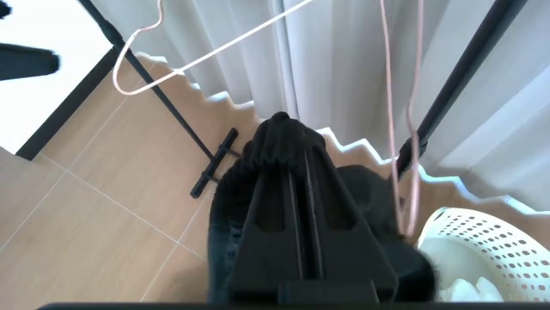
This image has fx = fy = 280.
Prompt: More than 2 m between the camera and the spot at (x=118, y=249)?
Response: nope

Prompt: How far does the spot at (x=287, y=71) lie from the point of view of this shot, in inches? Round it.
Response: 41 in

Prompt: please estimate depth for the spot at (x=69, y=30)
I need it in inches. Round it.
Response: 59 in

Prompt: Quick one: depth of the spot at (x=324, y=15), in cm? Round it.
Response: 81 cm

